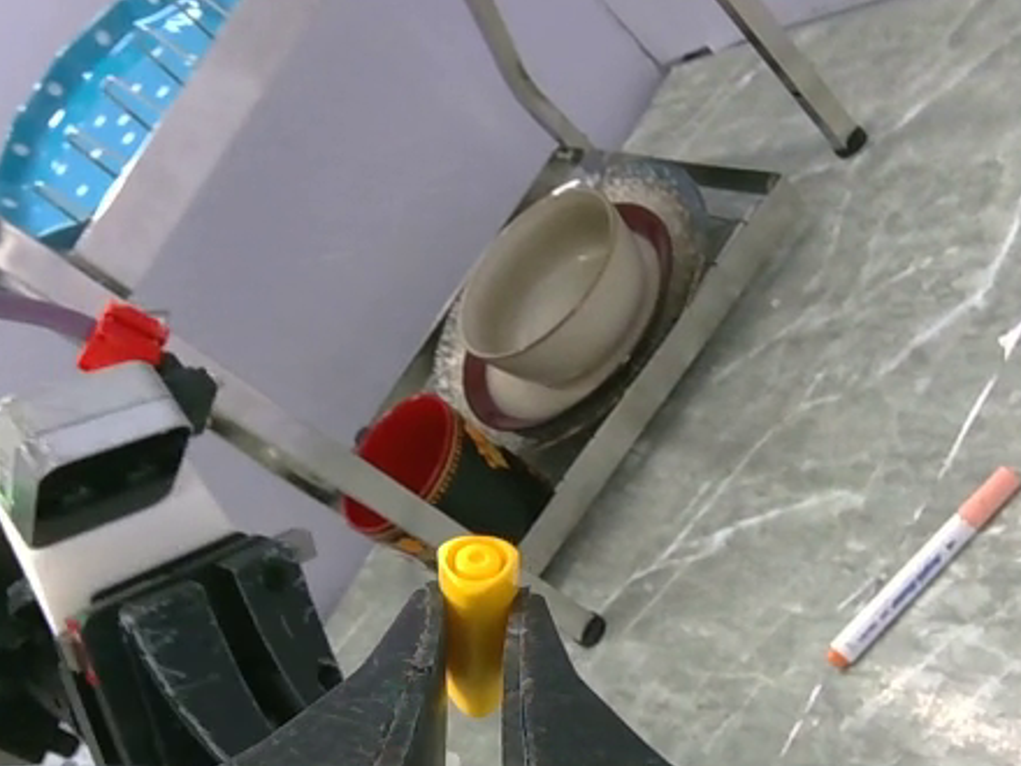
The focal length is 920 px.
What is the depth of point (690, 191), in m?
0.670
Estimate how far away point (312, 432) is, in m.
0.470
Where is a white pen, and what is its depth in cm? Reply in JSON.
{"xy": [894, 597], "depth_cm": 43.7}
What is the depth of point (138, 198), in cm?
40.9
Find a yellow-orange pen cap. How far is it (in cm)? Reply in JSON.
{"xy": [476, 562], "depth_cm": 13.6}
